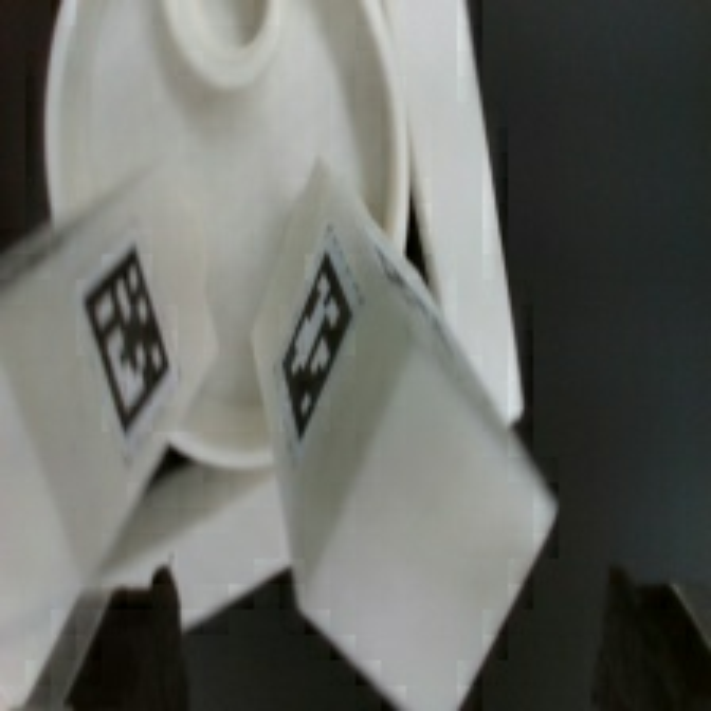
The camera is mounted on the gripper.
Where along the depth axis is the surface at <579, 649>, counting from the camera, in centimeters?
Relative to the camera, the surface at <579, 649> sits at a depth of 22.6 centimeters.
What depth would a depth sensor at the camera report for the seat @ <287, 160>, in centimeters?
From where the picture was taken, the seat @ <287, 160> is about 16.2 centimeters away.
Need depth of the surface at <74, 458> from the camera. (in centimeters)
In this image, the depth of the surface at <74, 458> is roughly 9.8 centimeters.
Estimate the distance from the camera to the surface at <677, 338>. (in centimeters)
Along the camera's viewing axis, the surface at <677, 338> is 19.7 centimeters out.
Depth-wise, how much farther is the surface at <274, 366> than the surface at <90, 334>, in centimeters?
Taking the surface at <90, 334> as the reference, the surface at <274, 366> is farther away by 2.0 centimeters.
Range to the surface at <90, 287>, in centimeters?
The depth of the surface at <90, 287> is 10.8 centimeters.
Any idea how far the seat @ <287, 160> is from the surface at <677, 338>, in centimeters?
Going straight from the seat @ <287, 160> to the surface at <677, 338> covers 15.5 centimeters.
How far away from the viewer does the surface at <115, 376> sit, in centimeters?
The surface at <115, 376> has a depth from the camera of 11.1 centimeters.
